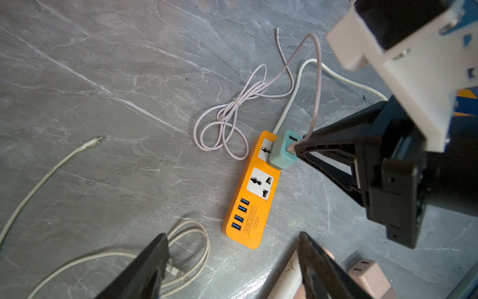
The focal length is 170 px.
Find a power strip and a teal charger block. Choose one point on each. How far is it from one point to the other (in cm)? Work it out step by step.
Power strip: pixel (248, 212), depth ≈ 22.5 cm
Teal charger block: pixel (281, 158), depth ≈ 22.3 cm
Difference in the image plane ≈ 8.1 cm
Depth difference = 22.5 − 22.3 = 0.2 cm
Straight-line distance = √(difference in the image plane² + depth difference²) = √(8.1² + 0.2²) = 8.1 cm
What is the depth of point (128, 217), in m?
0.219
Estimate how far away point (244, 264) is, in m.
0.230
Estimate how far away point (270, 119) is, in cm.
32.0
